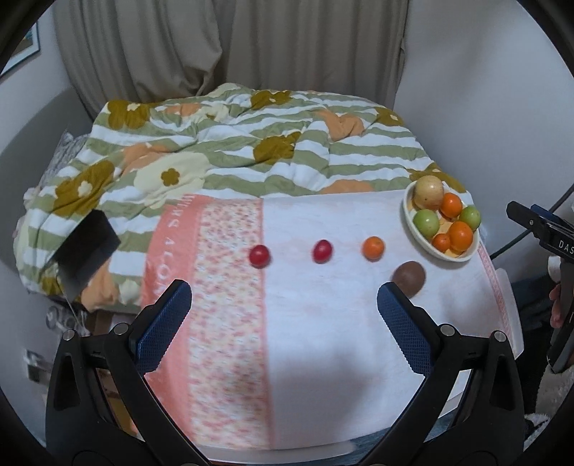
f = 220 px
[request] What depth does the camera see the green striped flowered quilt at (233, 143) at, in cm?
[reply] The camera is 78 centimetres from the green striped flowered quilt at (233, 143).
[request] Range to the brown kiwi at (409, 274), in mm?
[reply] About 282 millimetres.
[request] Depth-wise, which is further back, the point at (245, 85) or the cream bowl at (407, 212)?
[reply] Farther: the point at (245, 85)
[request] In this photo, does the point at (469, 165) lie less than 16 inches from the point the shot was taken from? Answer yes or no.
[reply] no
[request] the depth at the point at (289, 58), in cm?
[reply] Maybe 109 centimetres.
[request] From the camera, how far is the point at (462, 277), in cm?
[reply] Roughly 31 centimetres from the viewpoint.
